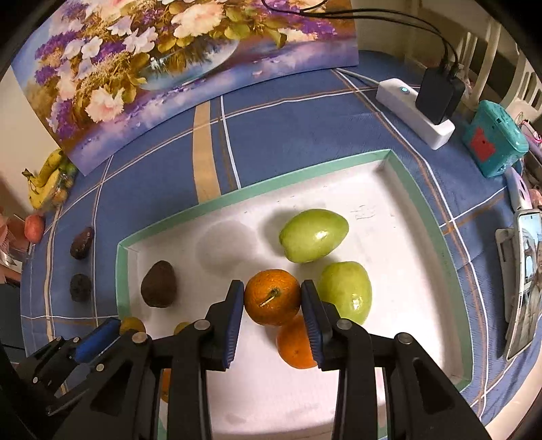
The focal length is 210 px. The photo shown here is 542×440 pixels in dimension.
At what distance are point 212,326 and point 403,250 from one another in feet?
0.535

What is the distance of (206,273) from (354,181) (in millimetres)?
165

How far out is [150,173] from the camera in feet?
0.790

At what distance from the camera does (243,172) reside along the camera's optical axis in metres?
0.206

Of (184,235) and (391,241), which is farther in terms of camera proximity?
(184,235)

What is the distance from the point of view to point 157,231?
18.5 centimetres

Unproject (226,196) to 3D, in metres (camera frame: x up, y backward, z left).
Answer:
(0.031, -0.172, 0.037)

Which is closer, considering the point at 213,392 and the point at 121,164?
the point at 213,392

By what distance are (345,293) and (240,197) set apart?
0.379 feet

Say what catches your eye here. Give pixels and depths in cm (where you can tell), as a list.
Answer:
- brown avocado [159,284]: 15.7 cm
- phone [521,281]
- black charger [420,108]: 16.9 cm
- teal box [493,138]
- stem [272,297]: 10.9 cm

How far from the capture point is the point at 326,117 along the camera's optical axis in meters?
0.219

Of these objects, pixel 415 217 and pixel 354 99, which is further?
pixel 354 99

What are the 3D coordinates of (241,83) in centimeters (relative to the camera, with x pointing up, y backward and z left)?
(23.9, -26.8, 4.5)

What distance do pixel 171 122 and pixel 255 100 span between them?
0.471 feet

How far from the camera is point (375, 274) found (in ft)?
0.504

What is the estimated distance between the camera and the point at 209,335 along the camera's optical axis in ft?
0.238

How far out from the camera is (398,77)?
0.786ft

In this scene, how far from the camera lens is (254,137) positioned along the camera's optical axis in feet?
0.730
